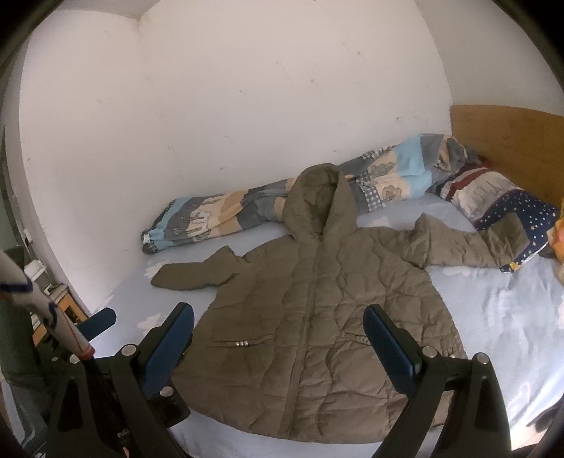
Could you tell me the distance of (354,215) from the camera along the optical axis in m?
0.681

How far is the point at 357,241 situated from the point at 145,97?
5.498 ft

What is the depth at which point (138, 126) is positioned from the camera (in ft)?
3.421

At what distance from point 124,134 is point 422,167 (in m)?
1.562

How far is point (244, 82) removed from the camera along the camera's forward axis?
3.427ft

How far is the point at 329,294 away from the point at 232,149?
3.883 feet

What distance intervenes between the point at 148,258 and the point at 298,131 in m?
1.126

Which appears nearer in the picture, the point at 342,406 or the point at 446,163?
the point at 342,406

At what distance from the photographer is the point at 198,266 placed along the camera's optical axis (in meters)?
0.740

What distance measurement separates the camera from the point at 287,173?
1.315 meters

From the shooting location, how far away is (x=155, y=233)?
40.78 inches

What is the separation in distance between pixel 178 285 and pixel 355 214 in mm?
649

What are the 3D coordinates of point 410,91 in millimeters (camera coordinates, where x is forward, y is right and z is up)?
(876, 790, 905)

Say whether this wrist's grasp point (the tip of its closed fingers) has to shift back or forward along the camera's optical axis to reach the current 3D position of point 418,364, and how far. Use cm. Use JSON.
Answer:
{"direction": "back", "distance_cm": 6.9}

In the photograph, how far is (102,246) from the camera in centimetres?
80.9

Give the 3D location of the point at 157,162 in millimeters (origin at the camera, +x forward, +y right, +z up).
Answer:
(1236, -824, 544)

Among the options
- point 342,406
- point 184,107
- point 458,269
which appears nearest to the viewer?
point 342,406

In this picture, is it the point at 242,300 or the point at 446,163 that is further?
the point at 446,163

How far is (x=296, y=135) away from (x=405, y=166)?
2.277ft

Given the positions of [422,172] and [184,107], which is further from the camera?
[184,107]

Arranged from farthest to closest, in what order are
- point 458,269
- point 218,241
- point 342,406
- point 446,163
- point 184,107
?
1. point 184,107
2. point 218,241
3. point 446,163
4. point 458,269
5. point 342,406

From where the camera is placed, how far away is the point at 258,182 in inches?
54.19

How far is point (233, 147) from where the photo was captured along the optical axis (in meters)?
1.284

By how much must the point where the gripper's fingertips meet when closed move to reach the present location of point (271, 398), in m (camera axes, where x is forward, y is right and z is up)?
(0.135, -0.011, -0.196)

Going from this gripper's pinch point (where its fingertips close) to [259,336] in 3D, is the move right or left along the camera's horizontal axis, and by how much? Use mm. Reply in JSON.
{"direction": "left", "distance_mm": 36}

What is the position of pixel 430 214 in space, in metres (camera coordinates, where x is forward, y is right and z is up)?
(0.652, 0.559, 0.107)

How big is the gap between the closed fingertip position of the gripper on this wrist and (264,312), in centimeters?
33.0
